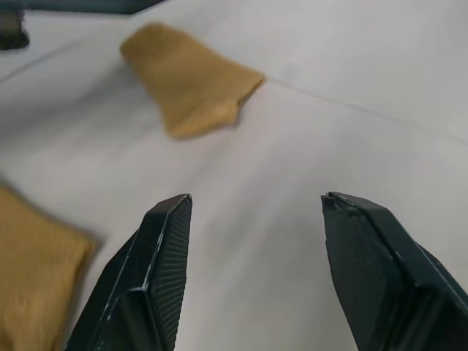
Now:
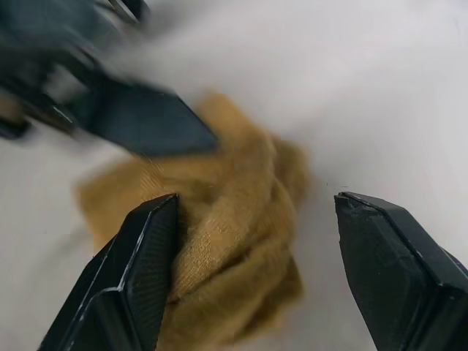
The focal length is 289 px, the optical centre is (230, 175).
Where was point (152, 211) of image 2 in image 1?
on the gripper
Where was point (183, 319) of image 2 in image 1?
out of view
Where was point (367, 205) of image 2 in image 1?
on the gripper
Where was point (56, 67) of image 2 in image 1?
out of view
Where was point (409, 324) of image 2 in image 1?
on the gripper
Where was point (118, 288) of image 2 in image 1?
on the gripper
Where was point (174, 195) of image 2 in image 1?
on the gripper
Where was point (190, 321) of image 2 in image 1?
out of view
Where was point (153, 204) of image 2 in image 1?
on the gripper
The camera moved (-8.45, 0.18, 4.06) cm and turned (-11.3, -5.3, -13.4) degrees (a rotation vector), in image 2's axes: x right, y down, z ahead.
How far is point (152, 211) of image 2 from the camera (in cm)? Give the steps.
Match in image 1: it moves with the camera, so can't triangulate
Estimated depth ~ 7.5 cm
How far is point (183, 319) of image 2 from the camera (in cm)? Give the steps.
Match in image 1: out of view, so can't triangulate
Estimated depth ~ 7.7 cm
